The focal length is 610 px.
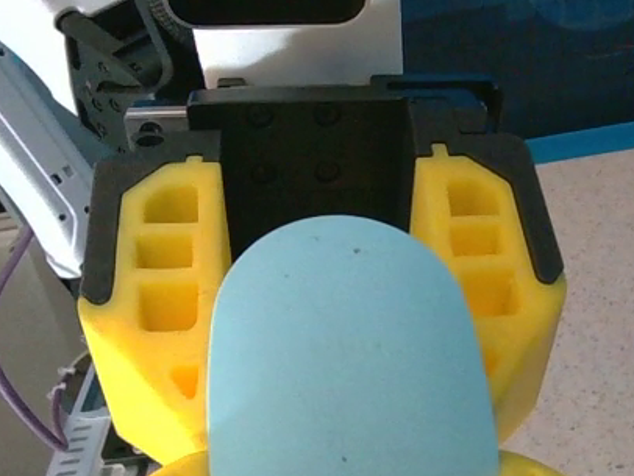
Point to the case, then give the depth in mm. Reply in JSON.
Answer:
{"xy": [353, 426], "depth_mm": 82}

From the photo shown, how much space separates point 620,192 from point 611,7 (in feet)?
0.708

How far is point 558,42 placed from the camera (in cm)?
70.5

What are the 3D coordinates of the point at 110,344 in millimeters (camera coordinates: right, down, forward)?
(-35, 18, 105)

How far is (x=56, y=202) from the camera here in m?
0.430

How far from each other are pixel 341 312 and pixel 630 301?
507 mm

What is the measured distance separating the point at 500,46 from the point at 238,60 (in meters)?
0.623

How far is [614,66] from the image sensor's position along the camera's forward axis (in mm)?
719

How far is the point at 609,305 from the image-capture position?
1.700ft

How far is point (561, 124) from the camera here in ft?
2.505

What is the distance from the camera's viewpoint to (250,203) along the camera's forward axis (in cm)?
15.7

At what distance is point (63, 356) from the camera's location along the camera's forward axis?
24.76 inches

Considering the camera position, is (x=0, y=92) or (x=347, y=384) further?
(x=0, y=92)

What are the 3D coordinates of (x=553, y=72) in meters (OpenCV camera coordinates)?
(0.284, -0.198, 0.726)

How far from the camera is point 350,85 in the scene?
164 millimetres

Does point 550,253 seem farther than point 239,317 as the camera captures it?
Yes

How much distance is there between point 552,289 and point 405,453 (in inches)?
1.92

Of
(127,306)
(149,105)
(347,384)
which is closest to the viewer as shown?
(347,384)
